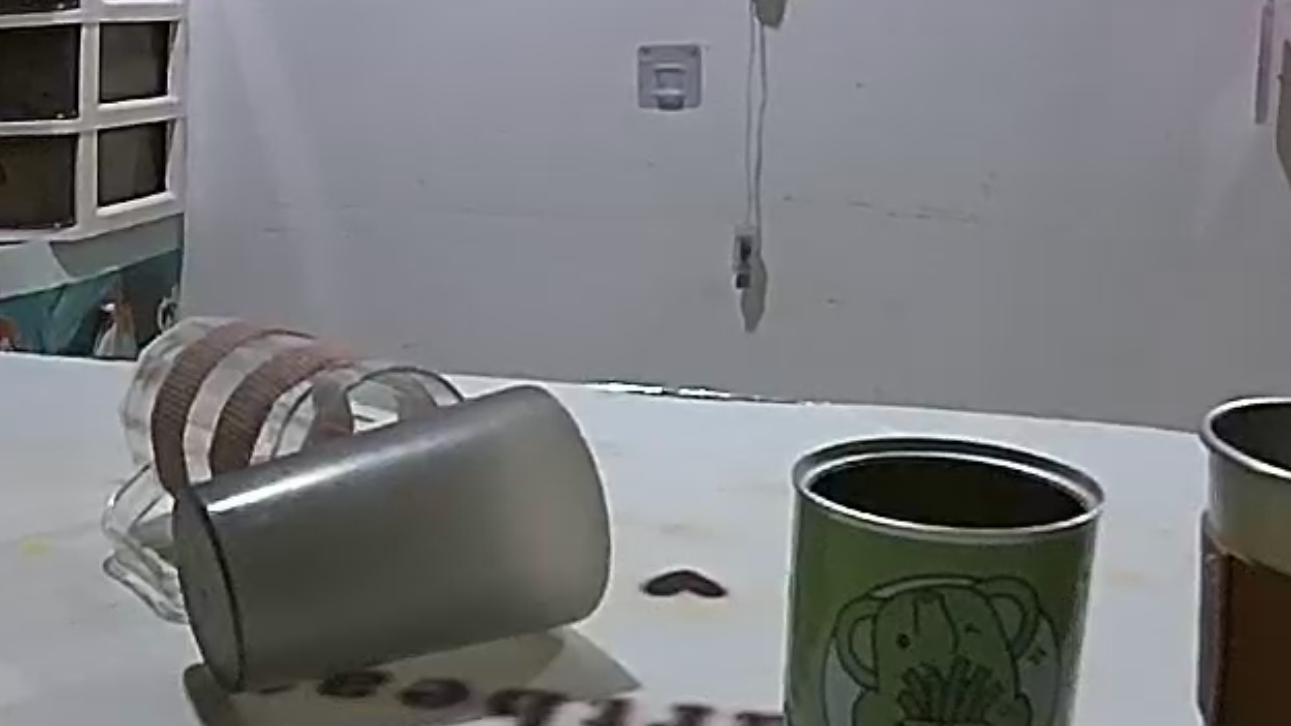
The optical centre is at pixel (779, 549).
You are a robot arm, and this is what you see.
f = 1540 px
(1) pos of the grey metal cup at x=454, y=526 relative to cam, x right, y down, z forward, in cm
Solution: (-8.9, -0.6, 41.5)
